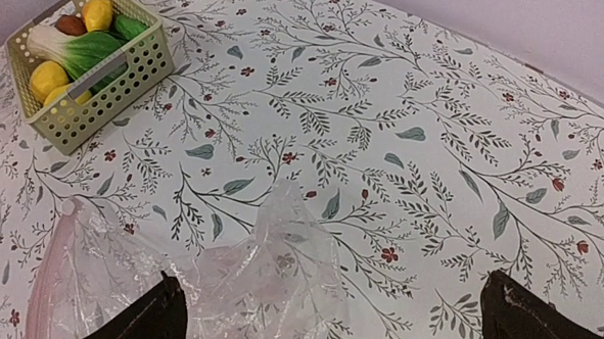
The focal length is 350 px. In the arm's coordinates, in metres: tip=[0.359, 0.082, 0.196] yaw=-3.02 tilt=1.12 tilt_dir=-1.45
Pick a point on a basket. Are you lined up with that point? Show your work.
Basket: at (66, 122)
Spot straight below the gripper: (336, 335)
Offset right in the image ≈ -0.308 m
Offset up in the image ≈ 0.194 m
Image right, in the arm's axes = (cos(yaw), sin(yaw)) = (cos(-3.02), sin(-3.02)) = (-0.993, -0.121)
Image up, in the arm's axes = (-sin(yaw), cos(yaw)) = (0.121, -0.993)
Move = offset right × image right + offset up × image up = -0.308 × (-0.993, -0.121) + 0.194 × (0.121, -0.993) = (0.329, -0.155) m
New position = tip + move = (0.359, 0.082) + (0.329, -0.155) = (0.688, -0.073) m
Distance to move = √(0.329² + (-0.155)²) = 0.364 m
Lined up (within 0.02 m)? 0.364 ≥ 0.02, so no
